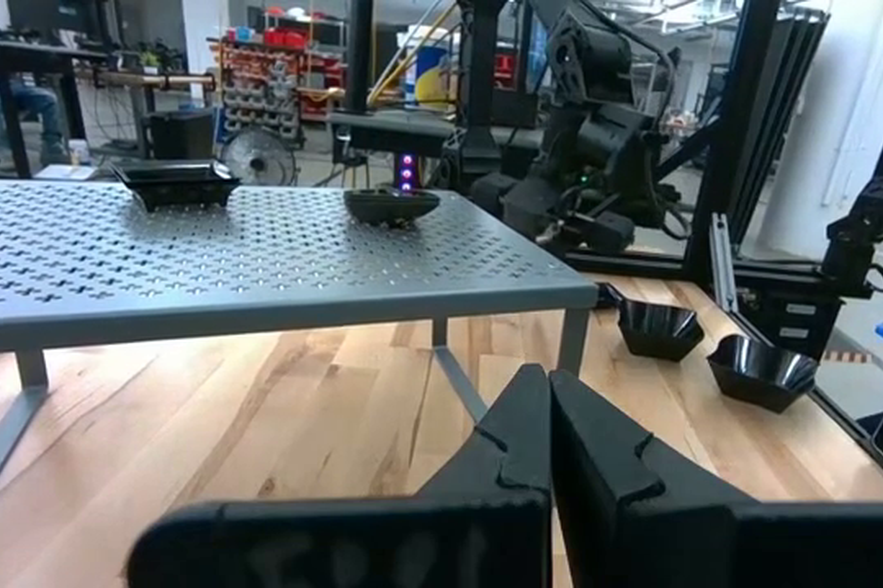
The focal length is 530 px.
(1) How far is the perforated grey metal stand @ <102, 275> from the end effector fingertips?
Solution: 213 mm
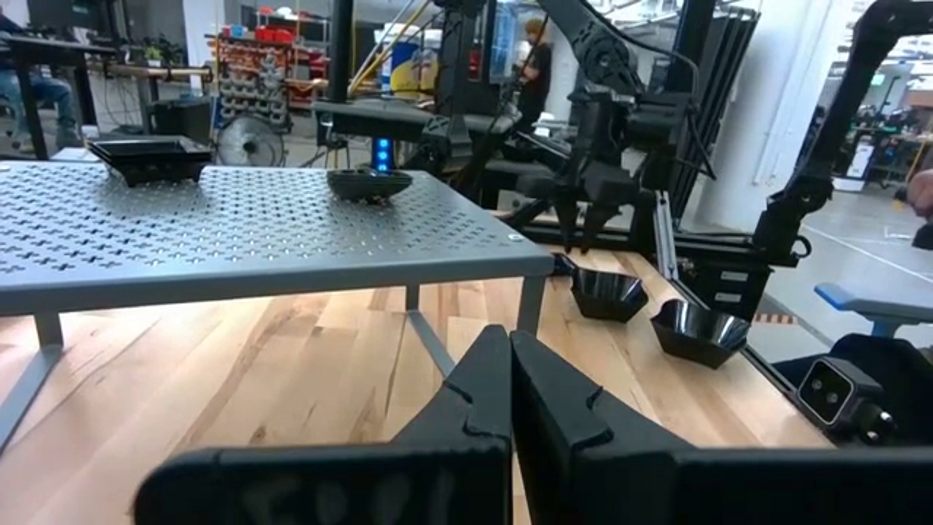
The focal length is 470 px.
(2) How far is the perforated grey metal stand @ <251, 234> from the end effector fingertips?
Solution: 194 mm
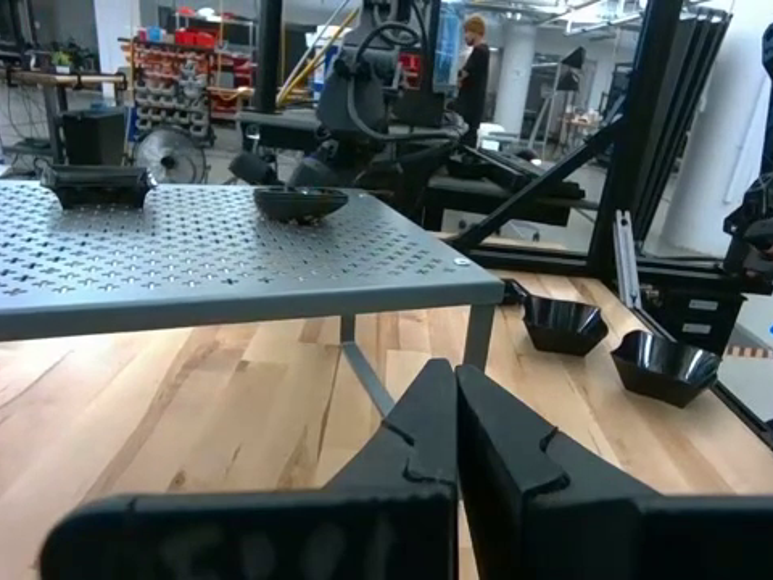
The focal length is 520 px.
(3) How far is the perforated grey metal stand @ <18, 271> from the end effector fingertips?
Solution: 213 mm
